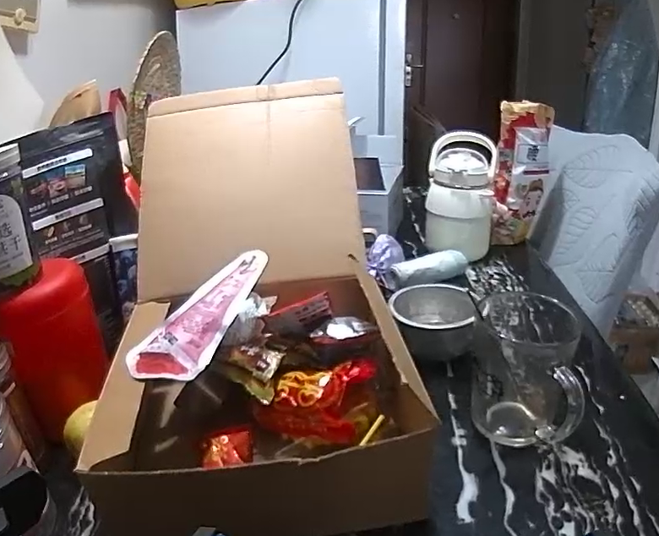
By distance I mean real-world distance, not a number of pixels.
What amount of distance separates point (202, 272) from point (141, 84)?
1.323 feet

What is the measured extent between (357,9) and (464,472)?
1016 mm

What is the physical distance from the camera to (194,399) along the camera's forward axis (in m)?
0.431

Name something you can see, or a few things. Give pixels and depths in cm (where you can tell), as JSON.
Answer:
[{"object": "pink-red pouch", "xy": [200, 331], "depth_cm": 40.0}, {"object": "metal bowl", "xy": [432, 319]}, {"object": "open cardboard box", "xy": [280, 492], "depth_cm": 29.9}, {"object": "glass mug", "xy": [525, 365]}, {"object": "small red packet", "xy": [227, 448], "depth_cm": 37.5}, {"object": "white kettle", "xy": [458, 196], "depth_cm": 71.9}]

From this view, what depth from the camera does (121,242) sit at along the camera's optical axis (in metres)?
0.514

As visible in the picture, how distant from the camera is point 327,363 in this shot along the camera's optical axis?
0.428 meters

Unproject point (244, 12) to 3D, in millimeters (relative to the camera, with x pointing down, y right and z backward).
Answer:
(-585, -204, -1069)

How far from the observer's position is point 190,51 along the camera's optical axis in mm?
1111

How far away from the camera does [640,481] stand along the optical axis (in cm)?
34.5

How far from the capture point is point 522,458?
38.5 centimetres

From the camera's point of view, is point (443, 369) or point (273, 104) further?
point (273, 104)

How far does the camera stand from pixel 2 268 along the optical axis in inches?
14.63

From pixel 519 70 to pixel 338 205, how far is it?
3729 millimetres

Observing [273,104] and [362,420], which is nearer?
[362,420]

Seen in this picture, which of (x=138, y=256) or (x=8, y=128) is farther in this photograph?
(x=8, y=128)

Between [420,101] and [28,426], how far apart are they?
386.1cm

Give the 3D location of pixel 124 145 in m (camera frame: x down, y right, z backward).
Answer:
(-0.211, -0.333, -0.791)

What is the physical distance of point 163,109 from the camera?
57.9 cm
